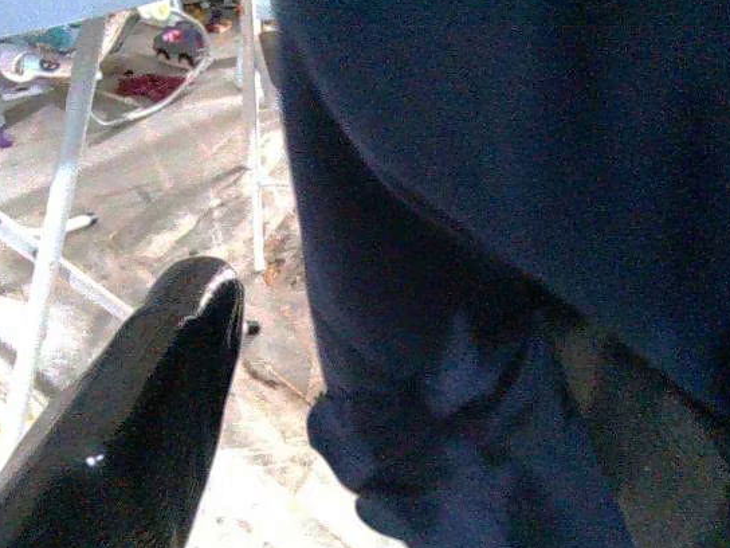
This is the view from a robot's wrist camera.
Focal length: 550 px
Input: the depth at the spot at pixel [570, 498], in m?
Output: It's about 0.112 metres away.
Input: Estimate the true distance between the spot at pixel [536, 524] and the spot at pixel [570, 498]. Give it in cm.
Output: Roughly 1.1 centimetres in a straight line.
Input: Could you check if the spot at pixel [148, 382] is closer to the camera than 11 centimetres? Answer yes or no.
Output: yes
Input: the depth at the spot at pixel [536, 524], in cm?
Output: Close to 11.8 centimetres.
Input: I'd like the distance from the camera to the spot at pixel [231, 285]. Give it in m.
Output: Maybe 0.092 metres.
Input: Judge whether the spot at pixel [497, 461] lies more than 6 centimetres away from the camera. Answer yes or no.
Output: yes
